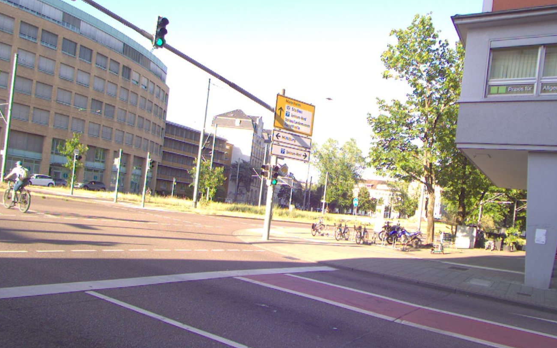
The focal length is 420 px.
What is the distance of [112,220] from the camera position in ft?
58.1

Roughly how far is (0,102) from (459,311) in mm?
65530

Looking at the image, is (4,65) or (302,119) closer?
(302,119)

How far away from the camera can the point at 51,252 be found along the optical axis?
28.0 feet

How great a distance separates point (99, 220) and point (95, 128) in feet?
192

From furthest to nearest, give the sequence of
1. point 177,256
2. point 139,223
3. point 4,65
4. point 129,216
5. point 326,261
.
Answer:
point 4,65, point 129,216, point 139,223, point 326,261, point 177,256

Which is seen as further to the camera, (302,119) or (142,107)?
(142,107)

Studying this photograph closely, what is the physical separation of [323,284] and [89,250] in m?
5.21

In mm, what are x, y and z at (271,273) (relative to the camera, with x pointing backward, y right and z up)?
(-9718, -164, -2241)

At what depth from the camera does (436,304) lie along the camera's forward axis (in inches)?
339

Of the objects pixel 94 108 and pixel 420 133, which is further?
pixel 94 108

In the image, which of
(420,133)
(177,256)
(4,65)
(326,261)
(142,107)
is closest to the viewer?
(177,256)

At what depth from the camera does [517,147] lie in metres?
12.8

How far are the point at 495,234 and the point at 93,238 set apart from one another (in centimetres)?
3515

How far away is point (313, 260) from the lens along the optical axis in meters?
13.4

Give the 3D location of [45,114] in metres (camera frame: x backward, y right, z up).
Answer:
(-62.97, -33.06, 8.03)

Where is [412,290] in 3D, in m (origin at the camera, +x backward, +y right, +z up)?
(-10.30, 3.39, -2.83)

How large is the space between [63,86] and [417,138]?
55.3 m

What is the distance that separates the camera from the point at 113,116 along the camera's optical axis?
240 ft

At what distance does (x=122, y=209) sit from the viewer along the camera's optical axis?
80.9ft

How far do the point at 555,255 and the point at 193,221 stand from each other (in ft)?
56.2

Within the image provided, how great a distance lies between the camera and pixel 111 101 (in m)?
72.5

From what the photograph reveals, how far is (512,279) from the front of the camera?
13.7 meters
